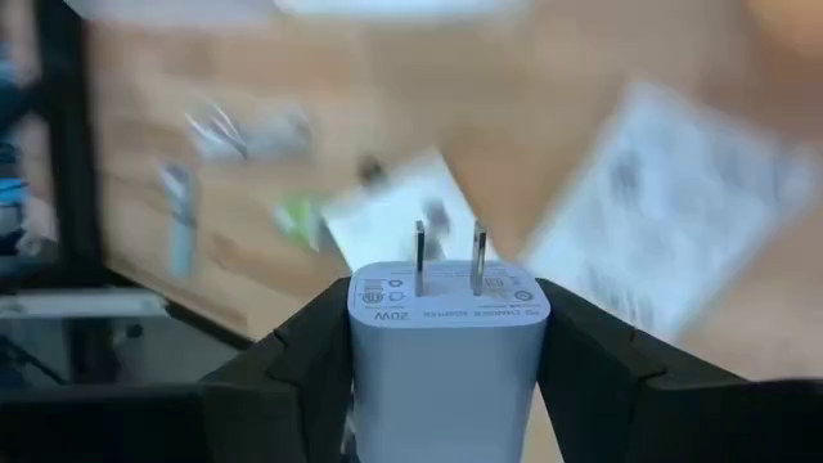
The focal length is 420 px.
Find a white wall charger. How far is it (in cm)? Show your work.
Pixel: (450, 317)
Opposite edges: (352, 346), (540, 346)
Size in the image = 540 - 352 = 188 px
Physical size ≈ 3.7 cm
Depth = focal length × physical size / size in the image = 420 × 3.7 / 188 = 8.3 cm
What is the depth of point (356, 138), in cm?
30.3
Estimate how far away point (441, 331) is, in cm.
7.7
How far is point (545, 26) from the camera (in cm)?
23.4
